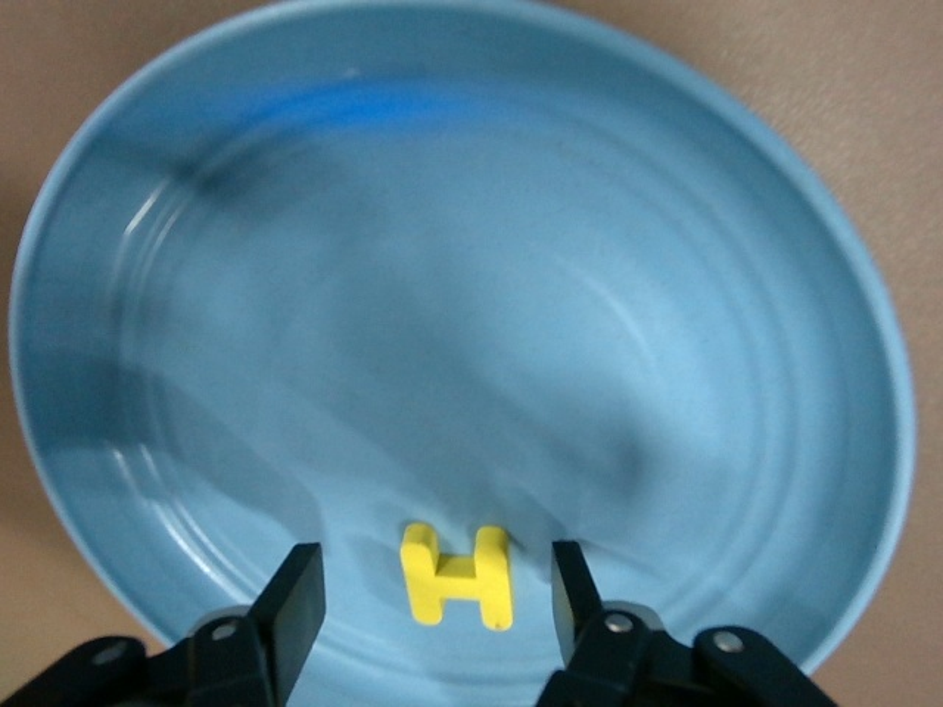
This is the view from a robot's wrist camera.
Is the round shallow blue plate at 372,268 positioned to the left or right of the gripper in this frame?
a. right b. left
b
